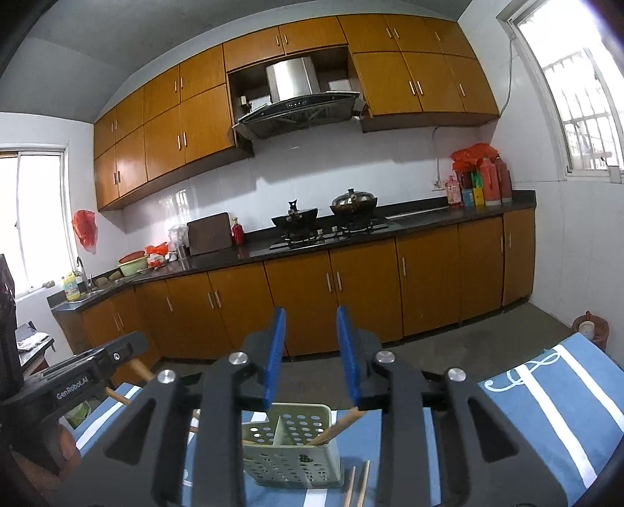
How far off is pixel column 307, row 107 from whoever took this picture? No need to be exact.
Roughly 1.3 meters from the viewpoint.
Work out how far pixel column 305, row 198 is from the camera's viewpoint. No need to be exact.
The depth is 1.8 meters.
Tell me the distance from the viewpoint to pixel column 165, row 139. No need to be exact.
It's 1.4 meters away.
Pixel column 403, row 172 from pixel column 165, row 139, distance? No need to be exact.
Looks like 1.9 meters.
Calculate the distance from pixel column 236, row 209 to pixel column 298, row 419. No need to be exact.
Roughly 1.9 meters in a straight line.
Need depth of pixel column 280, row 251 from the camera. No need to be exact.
1.4 meters or so.
